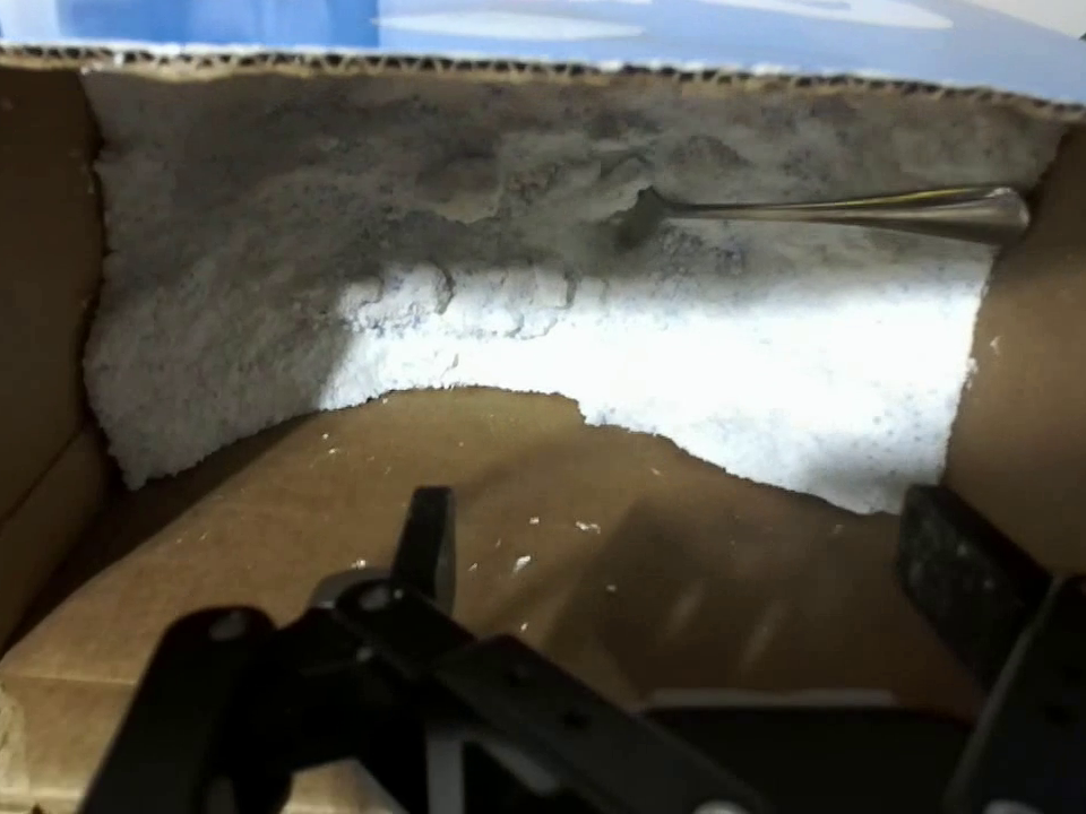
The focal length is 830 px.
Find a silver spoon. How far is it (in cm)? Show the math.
Pixel: (860, 213)
Edges: (619, 218), (1028, 215)
Apparent size = sqrt((1028 - 619)^2 + (218 - 215)^2) = 409 px
Actual size ≈ 13.1 cm
Distance from the camera = focal length * actual size / apparent size = 830 * 13.1 / 409 = 26.6 cm
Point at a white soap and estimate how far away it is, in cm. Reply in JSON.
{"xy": [519, 306], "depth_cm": 33.2}
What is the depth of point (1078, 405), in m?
0.219
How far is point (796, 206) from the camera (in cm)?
28.5
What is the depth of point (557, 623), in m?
0.248
